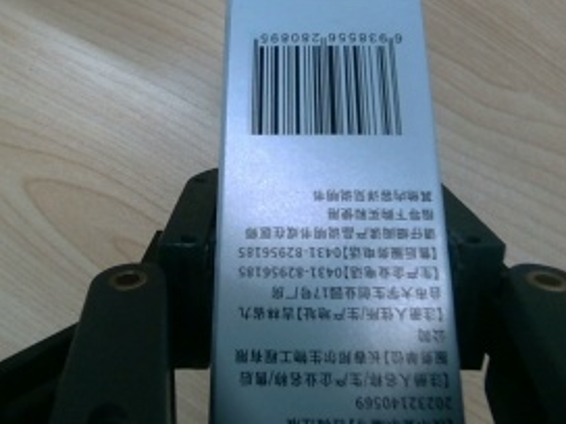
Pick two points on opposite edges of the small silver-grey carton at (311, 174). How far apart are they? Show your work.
True size ≈ 3.6 cm
Opposite edges: (221, 174), (438, 174)
Size in the image = 438 - 221 = 217 px
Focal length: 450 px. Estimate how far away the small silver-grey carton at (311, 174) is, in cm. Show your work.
Distance from the camera = focal length × true size / size in the image = 450 × 3.6 / 217 = 7.5 cm
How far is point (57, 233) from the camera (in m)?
0.160
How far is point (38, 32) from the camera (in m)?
0.174
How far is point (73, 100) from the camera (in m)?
0.170
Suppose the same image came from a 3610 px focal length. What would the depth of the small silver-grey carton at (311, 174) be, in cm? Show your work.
Distance from the camera = focal length × true size / size in the image = 3610 × 3.6 / 217 = 59.9 cm
